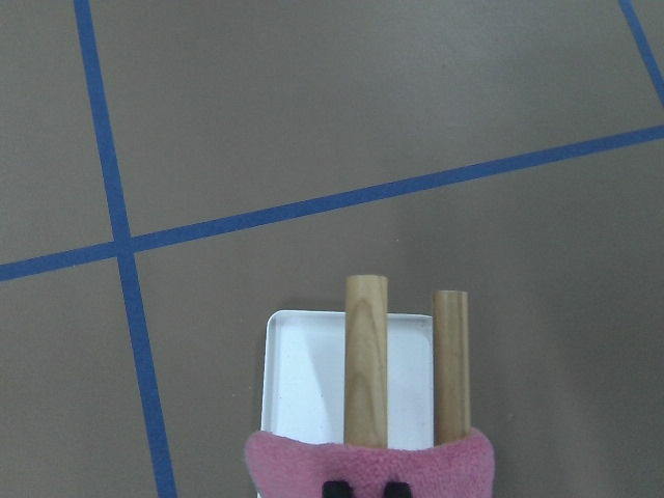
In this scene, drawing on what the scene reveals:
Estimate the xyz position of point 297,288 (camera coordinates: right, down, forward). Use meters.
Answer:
(-0.022, 0.023, 0.299)

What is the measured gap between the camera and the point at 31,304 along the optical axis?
28.1 centimetres

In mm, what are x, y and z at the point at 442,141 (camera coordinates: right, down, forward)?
(76, -76, 332)

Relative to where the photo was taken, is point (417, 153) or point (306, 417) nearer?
point (306, 417)

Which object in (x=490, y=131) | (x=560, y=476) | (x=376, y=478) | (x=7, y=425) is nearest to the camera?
(x=376, y=478)

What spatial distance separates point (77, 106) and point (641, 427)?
0.413 meters

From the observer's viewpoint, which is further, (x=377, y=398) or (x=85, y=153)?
(x=85, y=153)

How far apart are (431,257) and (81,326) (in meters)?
0.216

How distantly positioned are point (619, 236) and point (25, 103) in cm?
40.3

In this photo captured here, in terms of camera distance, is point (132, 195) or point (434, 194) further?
point (434, 194)

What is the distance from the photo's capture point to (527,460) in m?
0.289

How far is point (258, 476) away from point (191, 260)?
14.7cm

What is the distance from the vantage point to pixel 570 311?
0.313 metres

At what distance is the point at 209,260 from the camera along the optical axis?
297mm

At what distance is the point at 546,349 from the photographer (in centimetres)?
30.6

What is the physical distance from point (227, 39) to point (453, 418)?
283 millimetres

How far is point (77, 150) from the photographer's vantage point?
0.304 meters

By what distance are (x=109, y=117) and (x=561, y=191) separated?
0.306m

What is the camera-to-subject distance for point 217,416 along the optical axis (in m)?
0.277

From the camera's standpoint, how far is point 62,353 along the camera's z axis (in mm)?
276

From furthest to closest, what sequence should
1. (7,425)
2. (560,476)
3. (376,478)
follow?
(560,476)
(7,425)
(376,478)

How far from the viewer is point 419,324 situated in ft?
0.978

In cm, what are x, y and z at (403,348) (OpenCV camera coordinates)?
(4.3, 5.8, 29.3)
